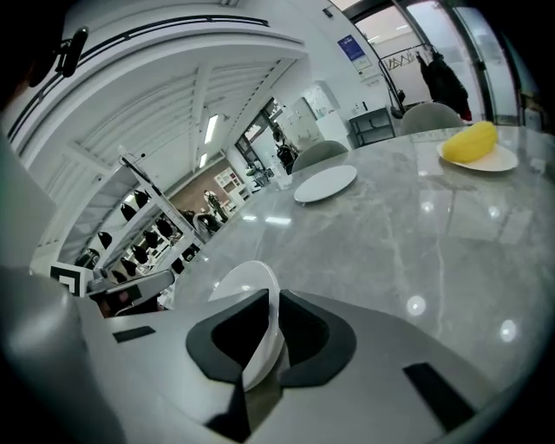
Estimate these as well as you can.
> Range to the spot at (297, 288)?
0.140 meters
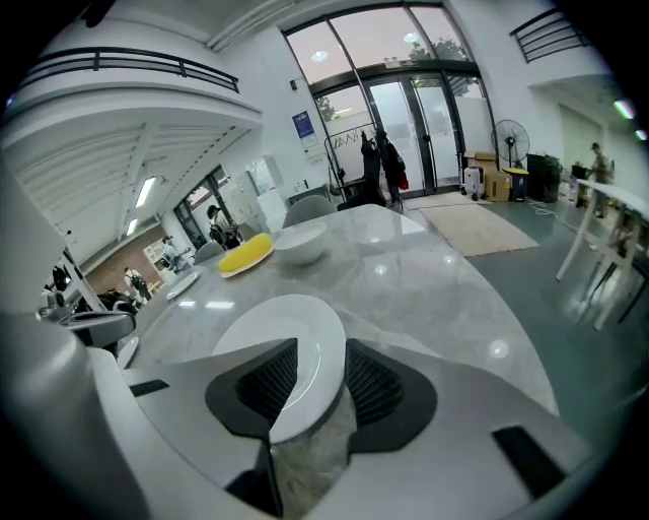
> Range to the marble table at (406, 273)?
0.172 meters
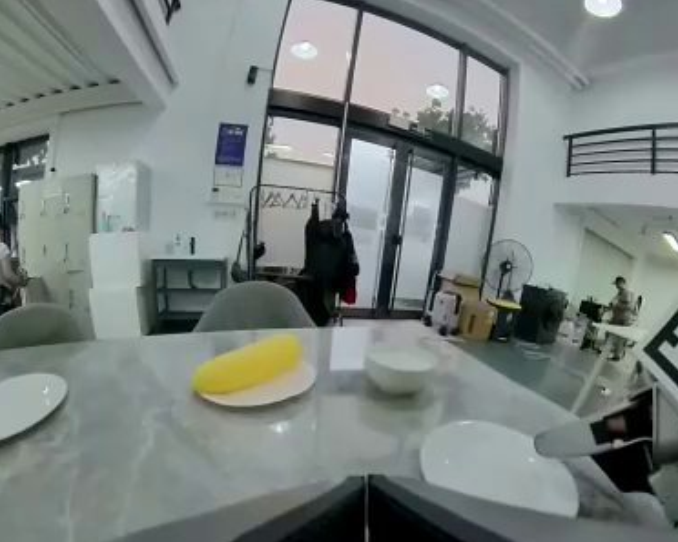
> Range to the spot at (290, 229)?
3.299 meters
